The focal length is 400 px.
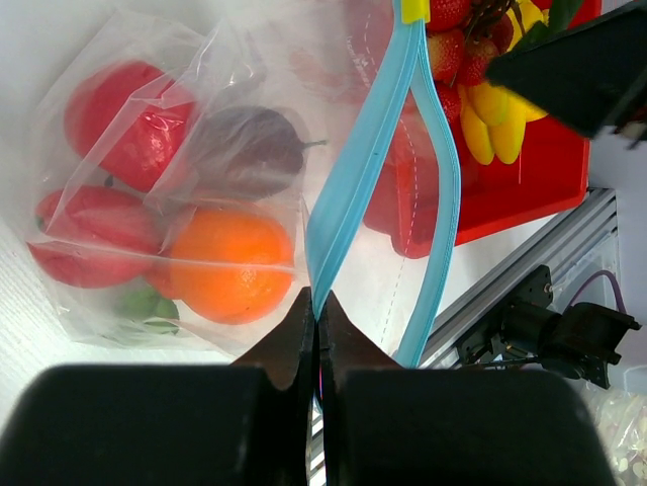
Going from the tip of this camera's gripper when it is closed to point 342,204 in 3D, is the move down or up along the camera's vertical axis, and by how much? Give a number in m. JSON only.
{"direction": "up", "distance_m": 0.033}

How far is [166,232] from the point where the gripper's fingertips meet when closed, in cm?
15.9

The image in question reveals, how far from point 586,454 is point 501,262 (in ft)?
1.845

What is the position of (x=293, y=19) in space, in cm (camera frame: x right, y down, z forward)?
(-2.6, -18.9, 32.6)

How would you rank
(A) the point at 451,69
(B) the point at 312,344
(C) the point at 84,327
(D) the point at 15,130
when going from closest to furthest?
(B) the point at 312,344, (D) the point at 15,130, (C) the point at 84,327, (A) the point at 451,69

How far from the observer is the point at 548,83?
0.224 meters

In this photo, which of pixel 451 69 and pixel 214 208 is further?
pixel 451 69

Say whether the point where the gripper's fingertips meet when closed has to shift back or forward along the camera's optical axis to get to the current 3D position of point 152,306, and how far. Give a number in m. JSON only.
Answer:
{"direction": "forward", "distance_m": 0.132}

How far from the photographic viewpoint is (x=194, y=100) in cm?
28.7

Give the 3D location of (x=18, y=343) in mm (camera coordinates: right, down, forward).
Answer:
(-212, 67, 269)

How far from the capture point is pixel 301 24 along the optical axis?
1.081ft

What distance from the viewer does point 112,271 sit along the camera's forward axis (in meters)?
0.263

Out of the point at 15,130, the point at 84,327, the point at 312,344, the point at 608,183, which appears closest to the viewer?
the point at 312,344

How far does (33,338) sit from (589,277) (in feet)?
2.526

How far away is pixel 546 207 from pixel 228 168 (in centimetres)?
34.9

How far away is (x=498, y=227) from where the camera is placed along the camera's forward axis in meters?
0.397

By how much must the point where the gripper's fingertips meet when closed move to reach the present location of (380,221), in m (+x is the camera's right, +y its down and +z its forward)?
(0.053, -0.043, 0.215)

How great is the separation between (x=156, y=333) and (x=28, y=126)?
164 mm

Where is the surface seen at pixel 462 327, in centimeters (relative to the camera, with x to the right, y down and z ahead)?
(17.8, 10.5, 50.9)

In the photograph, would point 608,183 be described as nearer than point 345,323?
No

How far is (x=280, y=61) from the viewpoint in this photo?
0.329m

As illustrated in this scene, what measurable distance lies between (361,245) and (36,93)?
11.31 inches

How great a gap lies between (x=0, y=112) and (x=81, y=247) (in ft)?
0.310

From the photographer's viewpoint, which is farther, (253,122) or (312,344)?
(253,122)

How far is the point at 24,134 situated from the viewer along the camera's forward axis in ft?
0.820

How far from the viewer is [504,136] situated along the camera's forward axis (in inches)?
15.86

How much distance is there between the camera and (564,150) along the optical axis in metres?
0.463
